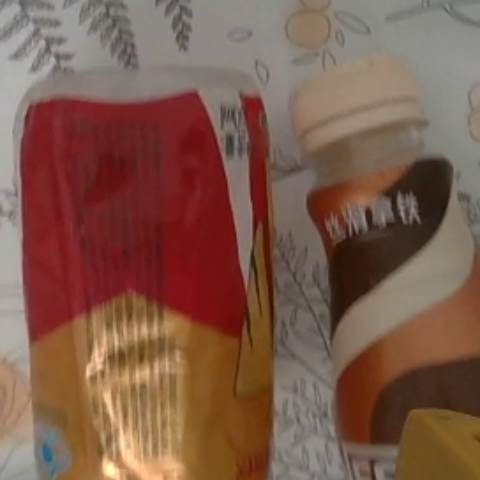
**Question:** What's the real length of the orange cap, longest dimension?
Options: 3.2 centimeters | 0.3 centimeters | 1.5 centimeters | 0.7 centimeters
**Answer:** 3.2 centimeters

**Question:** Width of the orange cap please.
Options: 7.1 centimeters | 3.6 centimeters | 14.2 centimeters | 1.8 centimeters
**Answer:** 1.8 centimeters

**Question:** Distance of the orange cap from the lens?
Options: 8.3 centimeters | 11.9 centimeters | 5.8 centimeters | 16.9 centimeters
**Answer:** 16.9 centimeters

